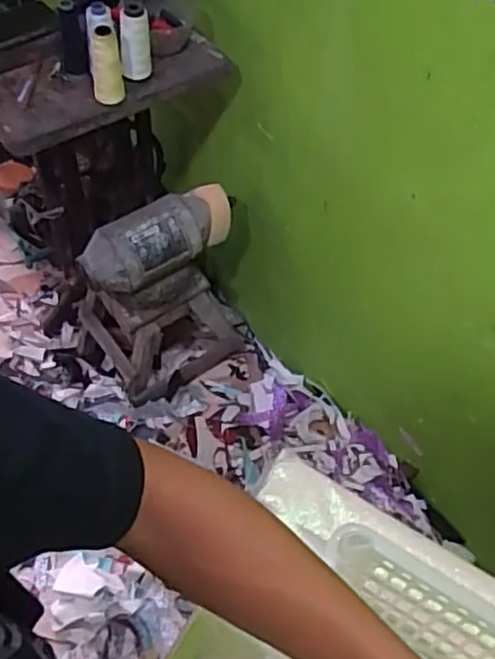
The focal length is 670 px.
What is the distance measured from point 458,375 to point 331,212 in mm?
376

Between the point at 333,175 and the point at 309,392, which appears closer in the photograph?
the point at 333,175

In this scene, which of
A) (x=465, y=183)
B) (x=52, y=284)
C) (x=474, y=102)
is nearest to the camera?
(x=474, y=102)

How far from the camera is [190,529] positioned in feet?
1.281

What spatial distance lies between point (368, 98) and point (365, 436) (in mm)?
664

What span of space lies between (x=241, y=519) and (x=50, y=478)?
0.404ft

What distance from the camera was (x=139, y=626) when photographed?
4.004 feet

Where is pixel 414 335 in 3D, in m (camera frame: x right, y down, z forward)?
(0.288, 0.010, 1.157)

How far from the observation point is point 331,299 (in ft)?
4.465

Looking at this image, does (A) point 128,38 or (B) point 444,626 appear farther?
(A) point 128,38

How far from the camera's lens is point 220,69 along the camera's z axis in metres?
1.095

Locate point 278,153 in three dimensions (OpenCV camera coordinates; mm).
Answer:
(57, -324, 1214)

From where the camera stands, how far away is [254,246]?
146.3 centimetres

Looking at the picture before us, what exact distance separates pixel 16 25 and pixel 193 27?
28.0 cm

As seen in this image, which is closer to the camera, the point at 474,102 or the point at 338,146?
the point at 474,102

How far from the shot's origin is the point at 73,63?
1.043 meters

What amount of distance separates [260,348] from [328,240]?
396 millimetres

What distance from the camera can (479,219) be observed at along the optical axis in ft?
2.918

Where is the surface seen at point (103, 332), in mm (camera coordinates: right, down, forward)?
(-313, 5, 1453)

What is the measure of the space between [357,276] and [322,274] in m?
0.103

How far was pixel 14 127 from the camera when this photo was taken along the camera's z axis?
962mm

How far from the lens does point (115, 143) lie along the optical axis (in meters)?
1.565

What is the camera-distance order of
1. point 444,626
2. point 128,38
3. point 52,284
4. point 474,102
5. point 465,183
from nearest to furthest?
point 444,626 → point 474,102 → point 465,183 → point 128,38 → point 52,284
